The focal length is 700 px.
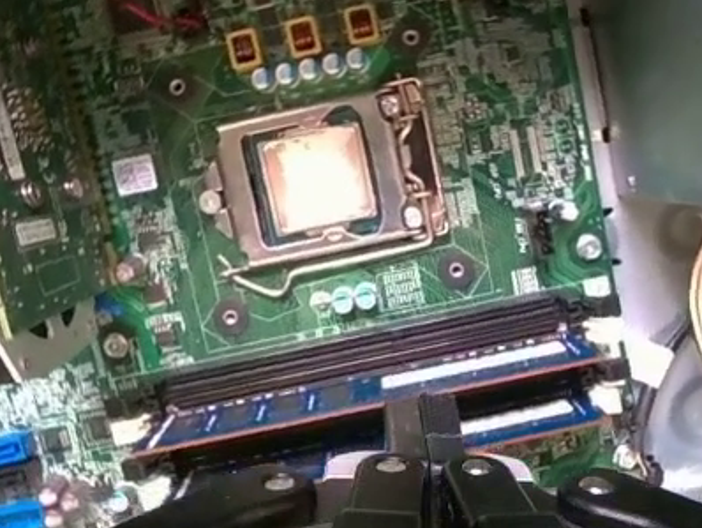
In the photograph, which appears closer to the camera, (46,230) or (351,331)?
(46,230)

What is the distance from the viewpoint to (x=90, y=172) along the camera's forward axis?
217 millimetres

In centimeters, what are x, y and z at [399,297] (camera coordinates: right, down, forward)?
(1.6, 1.1, 22.8)

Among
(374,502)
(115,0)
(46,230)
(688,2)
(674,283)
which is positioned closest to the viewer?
(374,502)

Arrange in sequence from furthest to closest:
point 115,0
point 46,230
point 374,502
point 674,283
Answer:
point 674,283
point 115,0
point 46,230
point 374,502

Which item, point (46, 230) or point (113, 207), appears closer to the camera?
point (46, 230)

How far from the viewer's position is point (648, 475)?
0.23 m

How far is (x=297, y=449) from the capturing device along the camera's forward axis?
0.21 meters

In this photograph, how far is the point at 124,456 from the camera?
228 millimetres

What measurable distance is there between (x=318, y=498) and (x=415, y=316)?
113mm

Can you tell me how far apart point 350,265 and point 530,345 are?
62 mm

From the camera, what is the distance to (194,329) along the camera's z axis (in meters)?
0.23

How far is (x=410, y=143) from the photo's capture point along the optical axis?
220 mm

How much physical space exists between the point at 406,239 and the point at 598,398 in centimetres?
7.7

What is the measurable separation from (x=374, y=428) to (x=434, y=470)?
7.3cm

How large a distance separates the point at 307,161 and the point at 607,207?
102 mm

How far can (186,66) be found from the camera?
8.60 inches

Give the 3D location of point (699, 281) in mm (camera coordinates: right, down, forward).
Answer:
(113, 6, 222)

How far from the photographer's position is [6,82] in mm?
177

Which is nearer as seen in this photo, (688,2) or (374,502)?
(374,502)

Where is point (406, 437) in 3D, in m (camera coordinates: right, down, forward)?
(0.012, 0.037, 0.150)

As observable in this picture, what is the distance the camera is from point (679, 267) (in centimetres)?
23.6
